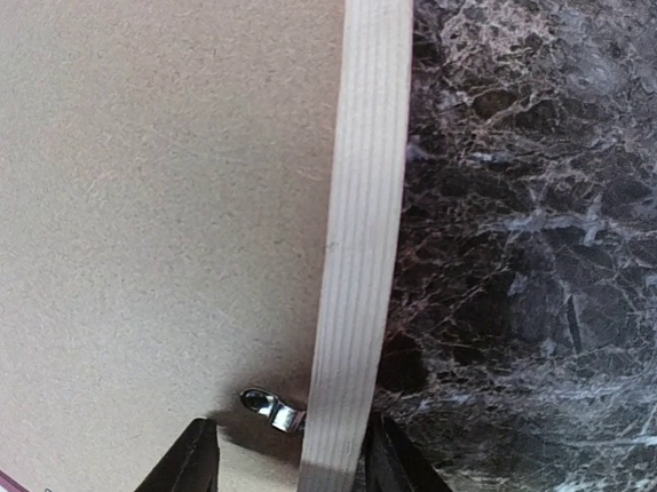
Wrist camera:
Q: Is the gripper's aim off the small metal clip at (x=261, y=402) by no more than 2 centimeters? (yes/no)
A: Yes.
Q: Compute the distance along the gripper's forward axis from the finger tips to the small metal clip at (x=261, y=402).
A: Approx. 1.0 centimeters.
